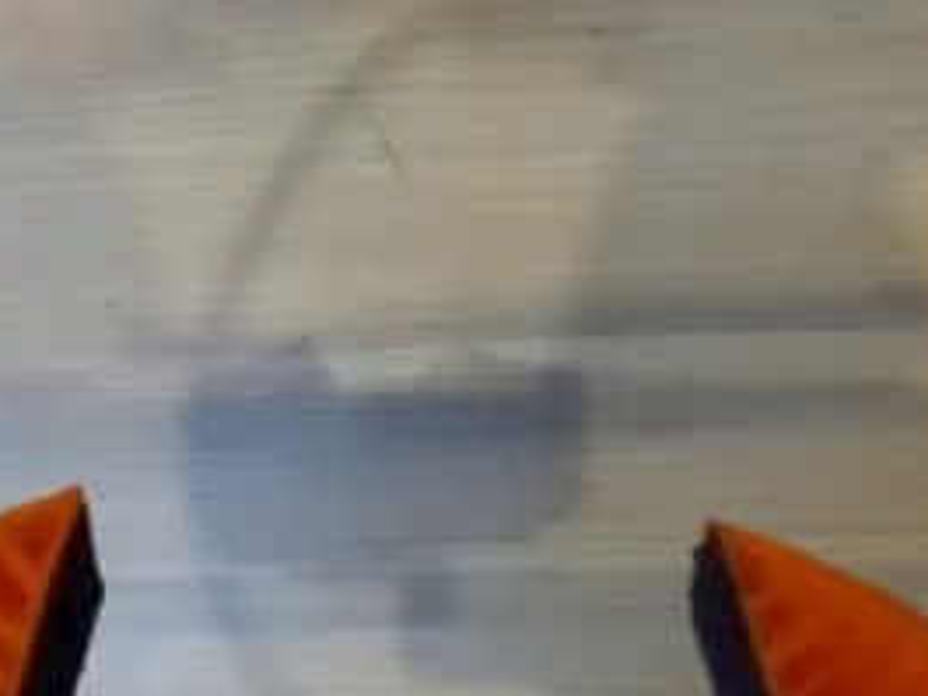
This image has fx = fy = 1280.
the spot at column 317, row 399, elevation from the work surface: 0 cm
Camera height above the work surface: 30 cm
